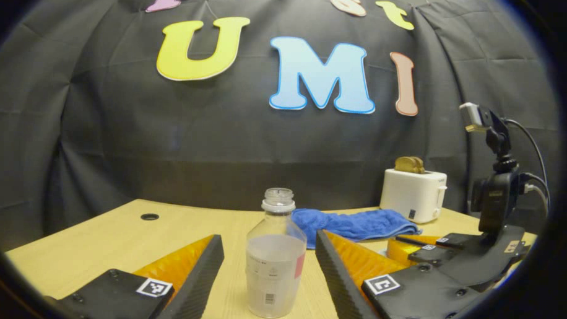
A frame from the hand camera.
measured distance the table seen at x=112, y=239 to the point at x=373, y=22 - 131.9 cm
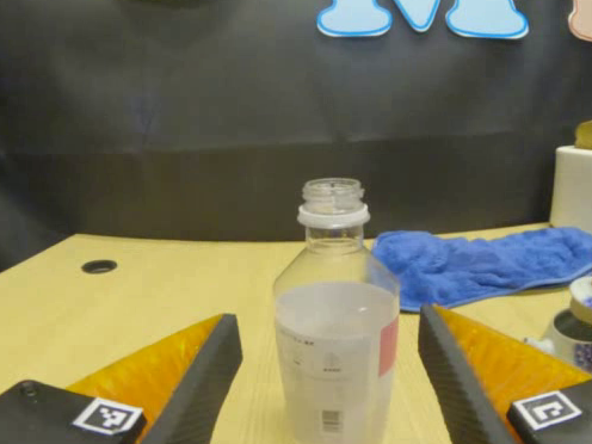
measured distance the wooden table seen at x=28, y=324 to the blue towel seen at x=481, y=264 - 55.7 cm
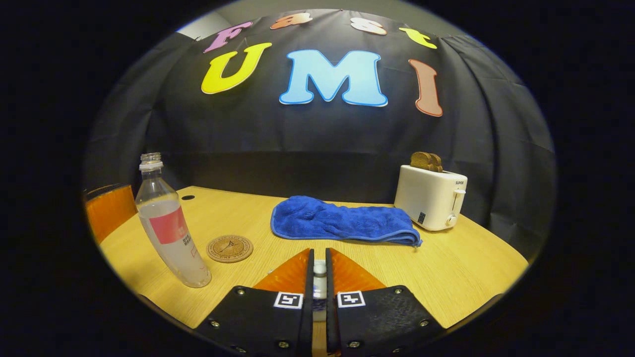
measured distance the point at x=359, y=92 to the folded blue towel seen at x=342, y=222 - 47.3 cm
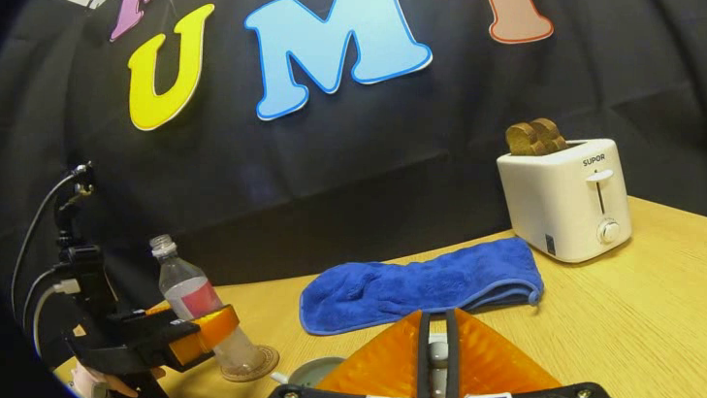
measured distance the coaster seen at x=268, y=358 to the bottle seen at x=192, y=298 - 12.7 cm
